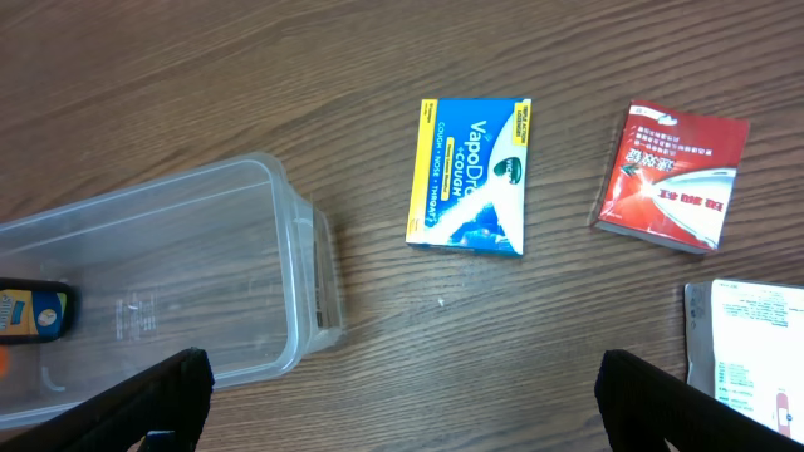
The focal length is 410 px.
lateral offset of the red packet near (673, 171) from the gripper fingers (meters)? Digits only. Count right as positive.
0.175
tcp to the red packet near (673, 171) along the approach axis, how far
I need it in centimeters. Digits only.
17.8
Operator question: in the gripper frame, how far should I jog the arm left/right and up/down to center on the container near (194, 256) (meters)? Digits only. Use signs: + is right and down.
[-0.182, 0.104]
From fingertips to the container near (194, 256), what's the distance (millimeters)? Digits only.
319
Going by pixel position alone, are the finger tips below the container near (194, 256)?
yes
